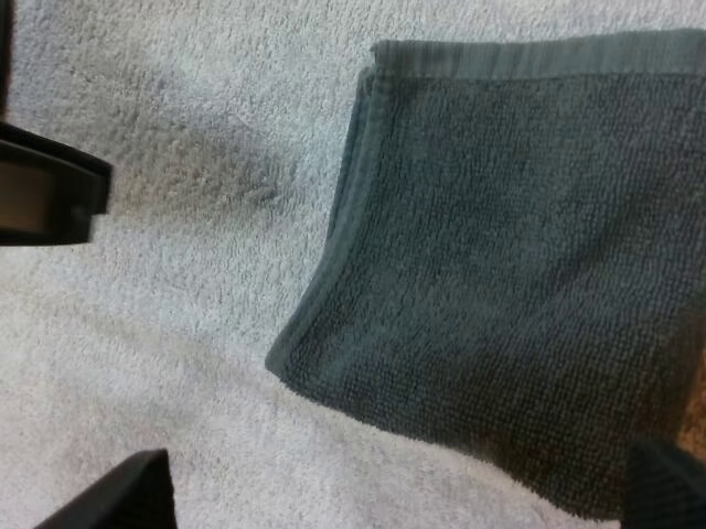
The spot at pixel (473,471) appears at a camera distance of 0.247 m.
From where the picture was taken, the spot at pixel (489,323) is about 0.235 m away.
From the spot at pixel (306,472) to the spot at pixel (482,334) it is 0.100 m.
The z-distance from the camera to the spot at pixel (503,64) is 0.247 m.
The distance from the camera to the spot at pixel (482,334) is 0.234 m.
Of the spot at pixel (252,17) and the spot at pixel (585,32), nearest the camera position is the spot at pixel (585,32).
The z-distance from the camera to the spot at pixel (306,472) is 0.279 m.
